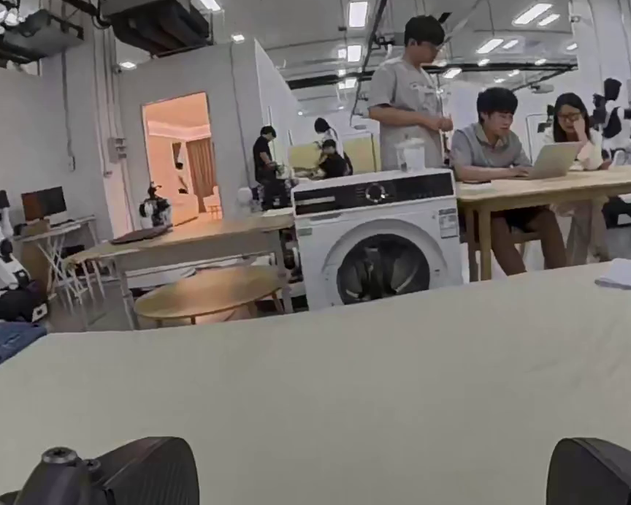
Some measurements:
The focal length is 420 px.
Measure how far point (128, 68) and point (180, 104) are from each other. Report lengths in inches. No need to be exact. Approximately 44 in.
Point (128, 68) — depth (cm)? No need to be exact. I'd estimate 601 cm.
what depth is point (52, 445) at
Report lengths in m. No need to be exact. About 0.53 m from the camera.
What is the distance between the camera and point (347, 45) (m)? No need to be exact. I'd say 8.04 m.
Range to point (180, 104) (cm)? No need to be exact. About 640 cm.
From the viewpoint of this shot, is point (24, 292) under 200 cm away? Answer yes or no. No.
